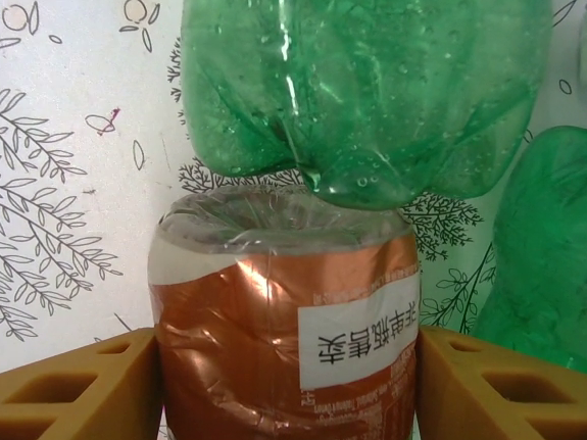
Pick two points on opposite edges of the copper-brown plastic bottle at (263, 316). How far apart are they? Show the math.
Real size ≈ 5.0 cm
Edges: (154, 316), (419, 316)
Apparent size = 419 − 154 = 265 px
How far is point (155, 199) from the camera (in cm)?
11.1
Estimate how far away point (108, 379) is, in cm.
6.8
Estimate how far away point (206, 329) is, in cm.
6.7
